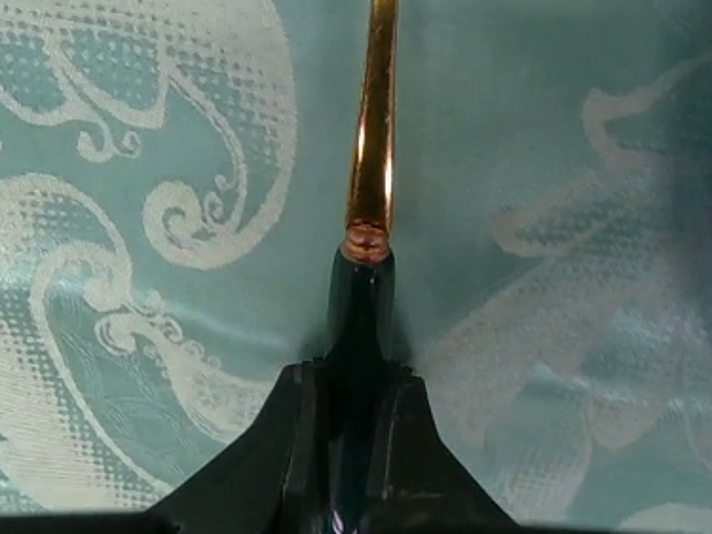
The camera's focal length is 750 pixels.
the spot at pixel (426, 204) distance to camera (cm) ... 13.6
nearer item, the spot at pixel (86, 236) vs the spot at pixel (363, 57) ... spot at pixel (363, 57)
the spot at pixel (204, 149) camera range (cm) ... 13.4
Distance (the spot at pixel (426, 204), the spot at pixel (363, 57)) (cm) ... 2.9
